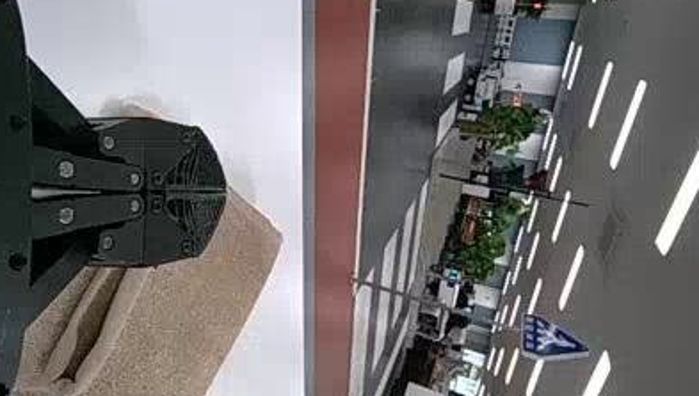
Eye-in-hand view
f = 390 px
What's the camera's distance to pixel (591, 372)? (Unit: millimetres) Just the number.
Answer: 4846
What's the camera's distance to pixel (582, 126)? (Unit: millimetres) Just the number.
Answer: 8497
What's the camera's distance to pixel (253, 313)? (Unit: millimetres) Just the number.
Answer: 487
